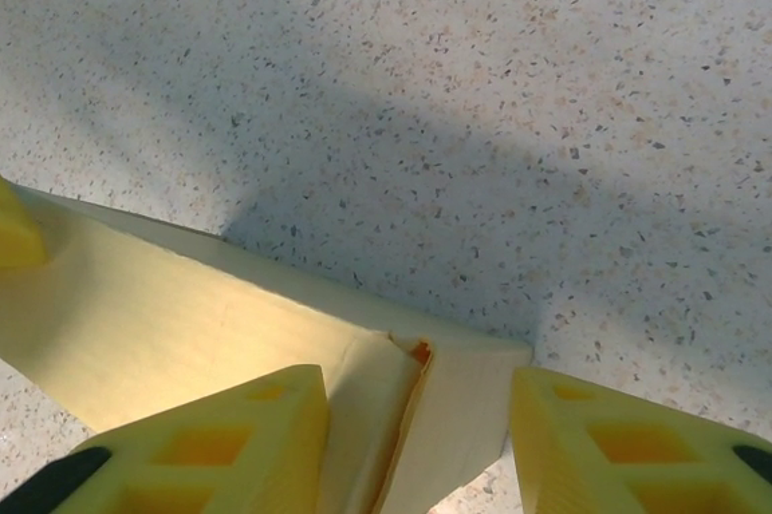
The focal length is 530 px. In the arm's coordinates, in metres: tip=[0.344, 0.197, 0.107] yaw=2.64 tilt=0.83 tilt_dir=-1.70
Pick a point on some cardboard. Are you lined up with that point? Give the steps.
Cardboard: pixel (146, 316)
Where the gripper would land if lowered straight down: (417, 392)
Offset right in the image: about -0.065 m
Offset up in the image: about 0.015 m
Image right, in the arm's axes = (cos(yaw), sin(yaw)) = (cos(2.64), sin(2.64)) = (-0.877, 0.481)
Image up, in the arm's axes = (-sin(yaw), cos(yaw)) = (-0.481, -0.877)
Move = offset right * image right + offset up * image up = -0.065 * (-0.877, 0.481) + 0.015 * (-0.481, -0.877) = (0.050, -0.044) m
Goal = tip + move = (0.344, 0.197) + (0.050, -0.044) = (0.394, 0.153) m
Length of the move = sqrt(0.050^2 + (-0.044)^2) = 0.067 m
Lined up (within 0.02 m)? 0.067 >= 0.02, so no
